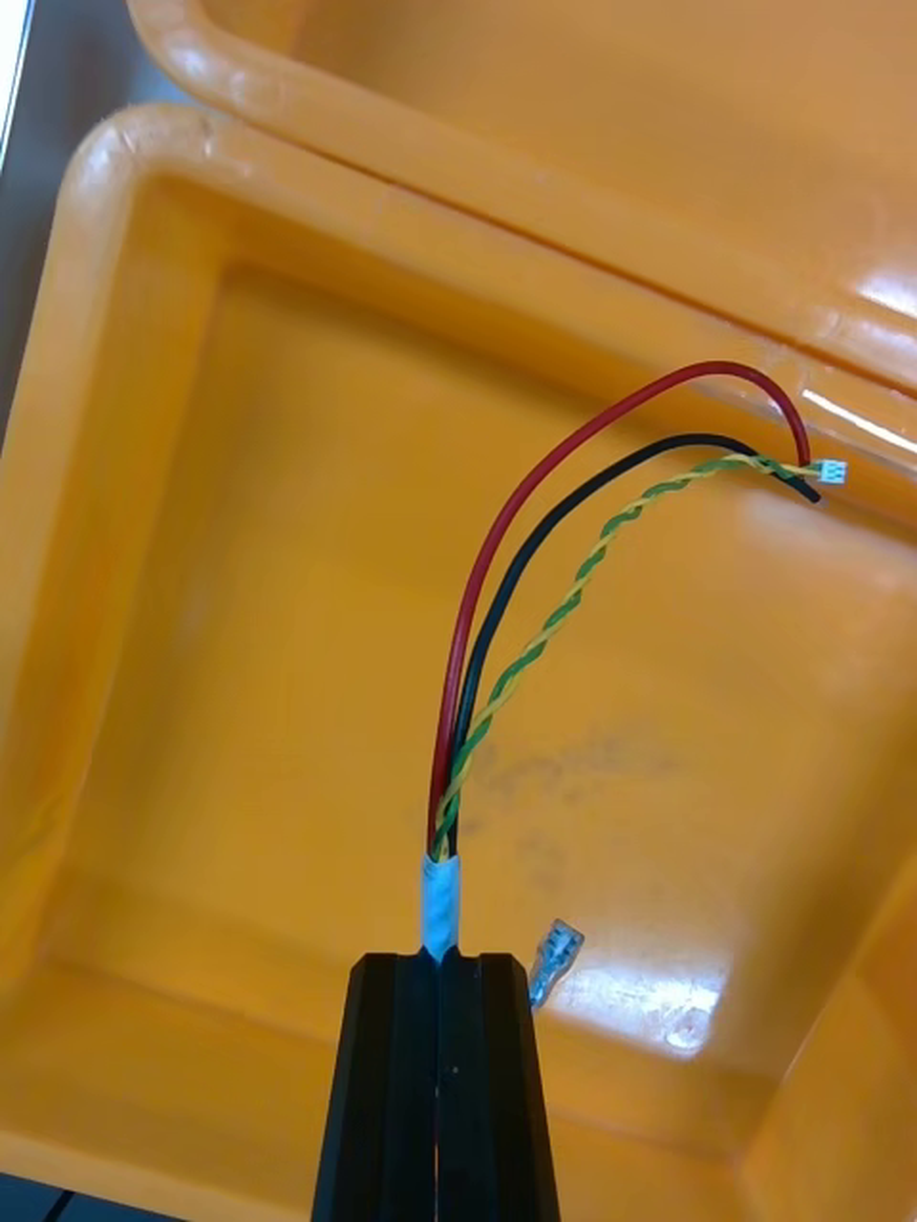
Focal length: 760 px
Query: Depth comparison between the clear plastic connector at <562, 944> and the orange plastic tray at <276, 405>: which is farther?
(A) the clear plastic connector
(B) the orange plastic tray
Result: (A)
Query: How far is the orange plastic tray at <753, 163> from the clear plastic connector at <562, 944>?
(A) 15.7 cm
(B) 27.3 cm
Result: (B)
